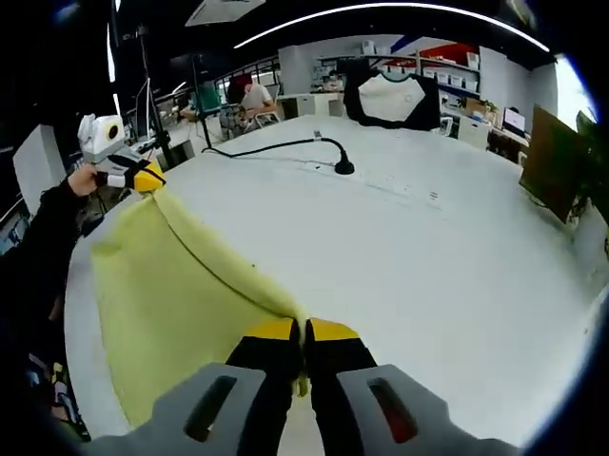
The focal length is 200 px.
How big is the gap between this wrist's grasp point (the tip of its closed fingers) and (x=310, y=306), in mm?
37

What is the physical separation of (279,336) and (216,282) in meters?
0.107

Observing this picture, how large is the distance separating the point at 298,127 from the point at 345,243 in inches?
25.44

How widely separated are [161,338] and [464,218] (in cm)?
40.0

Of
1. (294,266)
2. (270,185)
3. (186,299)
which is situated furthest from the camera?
(270,185)

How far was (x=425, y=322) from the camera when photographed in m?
0.134

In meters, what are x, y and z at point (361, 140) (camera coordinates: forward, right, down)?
(0.521, 0.168, -0.250)

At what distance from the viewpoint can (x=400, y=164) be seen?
1.224 ft

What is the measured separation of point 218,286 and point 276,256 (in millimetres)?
72

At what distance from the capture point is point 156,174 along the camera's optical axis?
239 mm

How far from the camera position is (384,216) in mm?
249

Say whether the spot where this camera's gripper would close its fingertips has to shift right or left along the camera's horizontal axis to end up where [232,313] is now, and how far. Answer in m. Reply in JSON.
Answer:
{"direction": "left", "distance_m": 0.068}

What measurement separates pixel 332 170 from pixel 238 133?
1947mm

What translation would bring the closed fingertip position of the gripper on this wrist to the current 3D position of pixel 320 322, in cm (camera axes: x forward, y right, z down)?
(-3.0, -0.2, -0.4)

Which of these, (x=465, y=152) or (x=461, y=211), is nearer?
(x=461, y=211)

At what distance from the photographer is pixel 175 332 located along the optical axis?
133mm

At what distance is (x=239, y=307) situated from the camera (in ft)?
0.484

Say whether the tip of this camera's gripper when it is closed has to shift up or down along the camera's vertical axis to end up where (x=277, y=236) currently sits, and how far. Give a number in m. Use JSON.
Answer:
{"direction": "up", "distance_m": 0.044}

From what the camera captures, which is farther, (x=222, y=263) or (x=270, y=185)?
(x=270, y=185)

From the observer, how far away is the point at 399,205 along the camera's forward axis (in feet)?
0.866

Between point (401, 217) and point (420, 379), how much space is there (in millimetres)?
199

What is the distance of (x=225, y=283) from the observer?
16.5 cm

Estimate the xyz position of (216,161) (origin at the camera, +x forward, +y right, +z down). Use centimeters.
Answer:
(50.3, -24.1, -18.2)

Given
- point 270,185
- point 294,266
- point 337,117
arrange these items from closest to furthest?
point 294,266, point 270,185, point 337,117

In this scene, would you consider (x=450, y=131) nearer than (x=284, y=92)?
Yes

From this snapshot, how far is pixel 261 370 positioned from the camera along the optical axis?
5.7 cm

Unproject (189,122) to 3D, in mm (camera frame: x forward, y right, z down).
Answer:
(1914, -1374, -1279)
